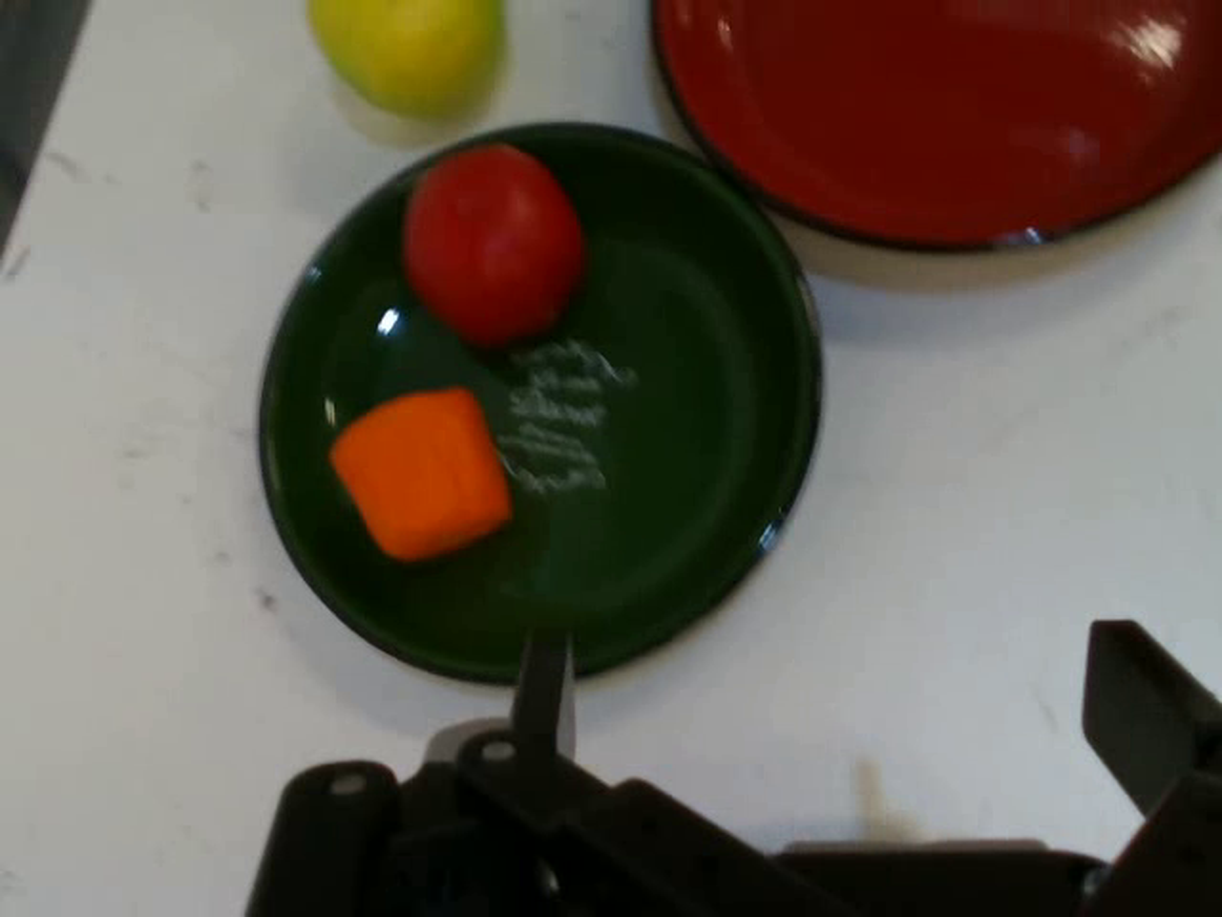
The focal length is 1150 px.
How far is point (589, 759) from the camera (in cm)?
42.7
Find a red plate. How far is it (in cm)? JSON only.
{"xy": [892, 123], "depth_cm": 46.1}
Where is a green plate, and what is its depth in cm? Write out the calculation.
Pixel: (655, 425)
Edge pixels: (262, 403), (820, 403)
Apparent span = 820 - 262 = 558 px
Actual span ≈ 22.2 cm
Distance from the camera = focal length * actual span / apparent span = 1150 * 22.2 / 558 = 45.8 cm
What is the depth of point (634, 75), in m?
0.502
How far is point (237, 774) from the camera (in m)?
0.458
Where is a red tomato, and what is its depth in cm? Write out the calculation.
Pixel: (493, 247)
Edge pixels: (425, 176), (560, 311)
Apparent span = sqrt((560 - 425)^2 + (311 - 176)^2) = 191 px
Actual span ≈ 7.2 cm
Distance from the camera = focal length * actual span / apparent span = 1150 * 7.2 / 191 = 43.4 cm
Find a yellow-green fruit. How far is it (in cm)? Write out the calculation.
Pixel: (417, 58)
Edge pixels: (329, 59), (497, 59)
Apparent span = 497 - 329 = 168 px
Actual span ≈ 6.8 cm
Distance from the camera = focal length * actual span / apparent span = 1150 * 6.8 / 168 = 46.5 cm
